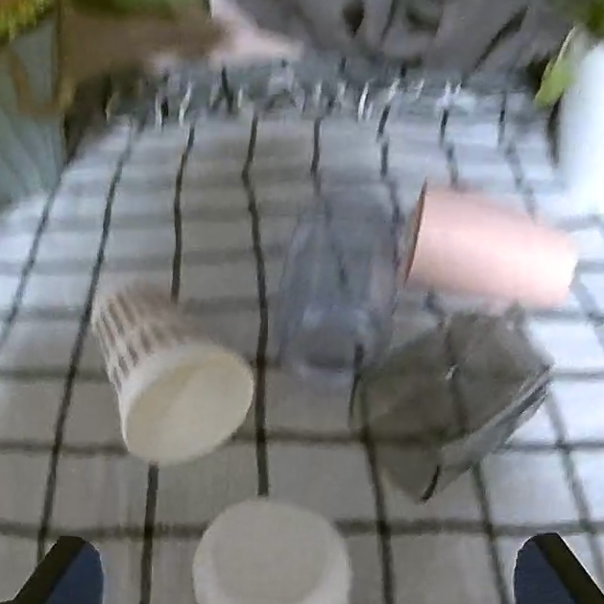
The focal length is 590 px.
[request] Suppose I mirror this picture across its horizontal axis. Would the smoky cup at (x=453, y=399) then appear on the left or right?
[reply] right
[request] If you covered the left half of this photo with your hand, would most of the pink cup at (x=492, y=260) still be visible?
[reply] yes
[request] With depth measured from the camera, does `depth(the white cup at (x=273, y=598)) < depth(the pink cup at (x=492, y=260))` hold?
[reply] yes
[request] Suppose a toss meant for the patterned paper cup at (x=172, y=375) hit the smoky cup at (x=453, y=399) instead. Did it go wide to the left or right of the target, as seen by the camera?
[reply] right
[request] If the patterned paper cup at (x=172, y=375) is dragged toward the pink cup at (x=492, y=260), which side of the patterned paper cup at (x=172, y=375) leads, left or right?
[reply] right
